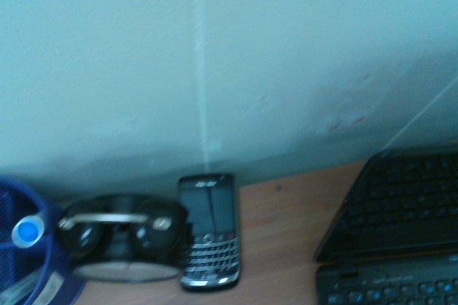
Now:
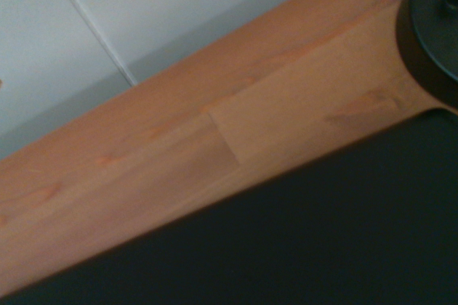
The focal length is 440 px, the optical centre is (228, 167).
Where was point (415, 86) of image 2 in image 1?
out of view
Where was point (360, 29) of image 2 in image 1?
out of view
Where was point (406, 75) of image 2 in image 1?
out of view
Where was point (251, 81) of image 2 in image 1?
out of view
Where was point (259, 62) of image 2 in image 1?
out of view
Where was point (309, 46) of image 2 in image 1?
out of view
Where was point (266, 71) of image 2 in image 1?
out of view
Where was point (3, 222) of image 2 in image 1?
[317, 209]
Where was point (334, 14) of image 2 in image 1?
out of view
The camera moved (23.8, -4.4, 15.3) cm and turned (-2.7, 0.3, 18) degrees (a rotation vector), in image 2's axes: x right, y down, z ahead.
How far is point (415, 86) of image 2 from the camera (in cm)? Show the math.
Match in image 1: out of view, so can't triangulate
Depth by eye ≈ 28.5 cm
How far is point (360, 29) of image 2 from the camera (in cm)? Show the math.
Match in image 1: out of view, so can't triangulate
Depth by eye ≈ 29.8 cm
